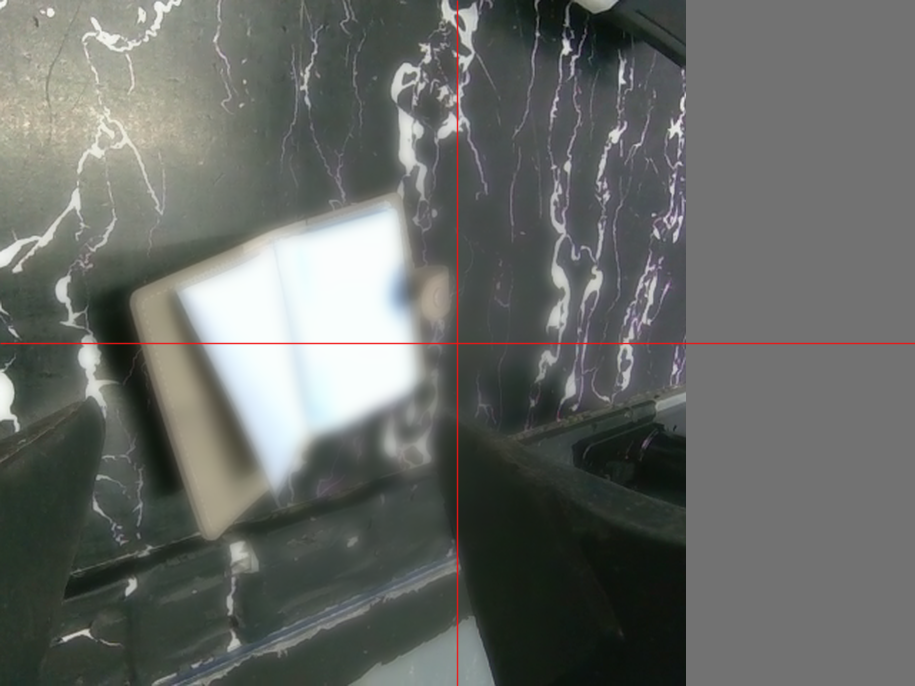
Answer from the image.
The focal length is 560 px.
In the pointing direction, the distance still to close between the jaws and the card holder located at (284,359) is 2.8 inches.
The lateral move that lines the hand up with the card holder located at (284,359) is 0.2 inches right.
